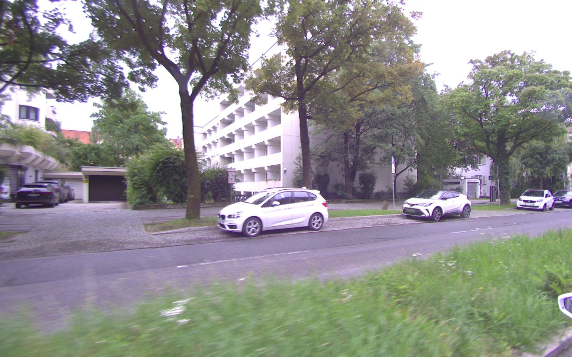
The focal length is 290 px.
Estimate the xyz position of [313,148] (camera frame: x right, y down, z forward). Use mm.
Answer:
(2200, -2709, 25855)

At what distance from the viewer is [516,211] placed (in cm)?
1908

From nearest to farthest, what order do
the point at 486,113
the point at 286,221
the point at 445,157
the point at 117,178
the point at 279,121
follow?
the point at 286,221
the point at 486,113
the point at 117,178
the point at 445,157
the point at 279,121

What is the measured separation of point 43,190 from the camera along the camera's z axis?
57.4 feet

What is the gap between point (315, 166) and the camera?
2929 centimetres

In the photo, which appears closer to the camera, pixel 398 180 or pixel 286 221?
pixel 286 221

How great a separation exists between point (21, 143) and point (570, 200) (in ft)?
144

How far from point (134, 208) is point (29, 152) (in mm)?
13776

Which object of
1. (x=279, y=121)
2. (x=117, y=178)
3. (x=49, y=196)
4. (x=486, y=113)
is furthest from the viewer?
(x=279, y=121)

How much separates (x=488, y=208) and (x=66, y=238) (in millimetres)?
23735

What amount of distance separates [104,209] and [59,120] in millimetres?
48478

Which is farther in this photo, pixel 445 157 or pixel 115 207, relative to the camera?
pixel 445 157

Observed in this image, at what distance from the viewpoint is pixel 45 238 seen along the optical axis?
8.94 metres

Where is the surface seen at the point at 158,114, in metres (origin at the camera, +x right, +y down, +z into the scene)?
(-21.15, -10.39, 47.91)

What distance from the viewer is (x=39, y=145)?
1018 inches

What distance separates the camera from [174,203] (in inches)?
710

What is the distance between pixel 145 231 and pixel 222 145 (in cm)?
3435

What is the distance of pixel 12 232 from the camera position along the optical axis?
9615 millimetres

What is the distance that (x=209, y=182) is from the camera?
1981 cm

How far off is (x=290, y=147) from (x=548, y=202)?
69.3 feet

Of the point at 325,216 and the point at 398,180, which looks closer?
the point at 325,216

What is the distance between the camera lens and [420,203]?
48.8 feet

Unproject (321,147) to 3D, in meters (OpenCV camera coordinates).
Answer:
(2.76, -2.67, 24.70)
